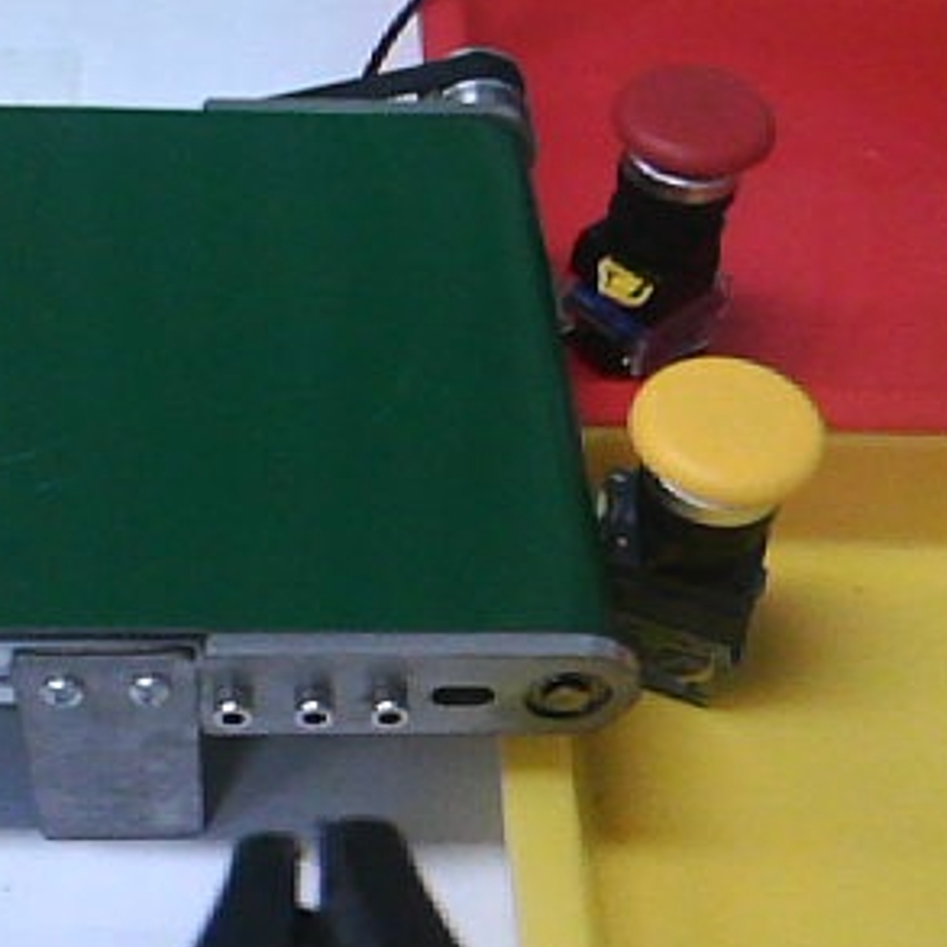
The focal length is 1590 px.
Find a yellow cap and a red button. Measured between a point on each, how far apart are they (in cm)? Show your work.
Yellow cap: at (725, 428), depth ~ 31.1 cm
Red button: at (690, 121), depth ~ 37.0 cm
Gap in the image plane ~ 7.5 cm
Depth gap = 37.0 - 31.1 = 5.9 cm
Distance = sqrt(gap in the image plane**2 + depth gap**2) = sqrt(7.5**2 + 5.9**2) = 9.5 cm
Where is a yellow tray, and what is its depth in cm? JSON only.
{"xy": [942, 945], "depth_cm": 32.8}
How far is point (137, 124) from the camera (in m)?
0.369
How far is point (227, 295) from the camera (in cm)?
33.7
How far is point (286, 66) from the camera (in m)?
0.506
